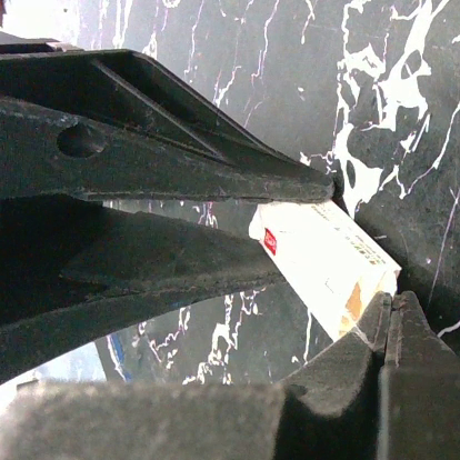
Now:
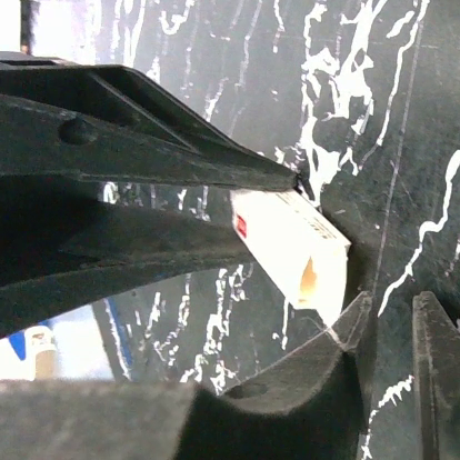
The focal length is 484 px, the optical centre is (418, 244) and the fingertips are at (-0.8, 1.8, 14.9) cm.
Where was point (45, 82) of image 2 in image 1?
[37, 74]
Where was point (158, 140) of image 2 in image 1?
[178, 147]
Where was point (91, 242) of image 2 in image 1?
[97, 265]
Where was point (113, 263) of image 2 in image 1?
[124, 293]
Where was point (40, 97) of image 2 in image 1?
[31, 94]
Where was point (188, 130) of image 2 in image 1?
[210, 129]
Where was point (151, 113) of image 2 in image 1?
[167, 111]
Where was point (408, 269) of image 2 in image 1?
out of view
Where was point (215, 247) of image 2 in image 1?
[240, 267]
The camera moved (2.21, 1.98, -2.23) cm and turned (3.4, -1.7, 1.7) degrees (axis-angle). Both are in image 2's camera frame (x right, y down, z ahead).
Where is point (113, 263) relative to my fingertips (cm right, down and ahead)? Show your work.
Same point in image 1: (124, 293)
Lens distortion: small
With the camera's turn undone = (124, 293) rotated by (-3.4, 1.7, -1.7) degrees = (143, 330)
Disparity in y = 330 - 263 = 67 px
Pixels from centre = 330 - 244 = 86 px
Depth = (focal length * move down - pixels from centre * move ahead) / disparity = (484 * 1.98 - 86 * (-2.23)) / 67 = (958.32 - (-191.78)) / 67 = 1150.1 / 67 = 17.2 cm
Right of the camera ~ -11.0 cm
Down from the camera ~ 0.7 cm
Offset = (right, down, depth) - fingertips = (-11.0, 0.7, 17.2) - (-0.8, 1.8, 14.9) = (-10.2, -1.1, 2.3) cm
Between the fingers? no
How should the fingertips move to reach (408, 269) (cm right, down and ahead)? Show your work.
Same point in image 1: out of view, so can't triangulate
Estimated depth ~ 15.9 cm
Right of the camera = (x - centre x) * depth / focal length = (408 - 418) * 15.9 / 484 = -0.3 cm
Down from the camera = (y - centre y) * depth / focal length = (269 - 244) * 15.9 / 484 = 0.8 cm
Offset = (right, down, depth) - fingertips = (-0.3, 0.8, 15.9) - (-0.8, 1.8, 14.9) = (0.5, -1.0, 1.0) cm
Between the fingers? maybe
